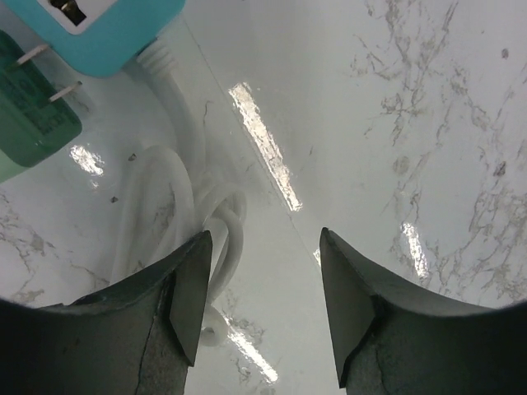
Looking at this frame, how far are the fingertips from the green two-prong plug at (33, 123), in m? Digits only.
0.098
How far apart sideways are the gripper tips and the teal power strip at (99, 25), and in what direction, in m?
left by 0.053
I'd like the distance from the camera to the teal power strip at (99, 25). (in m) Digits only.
0.103
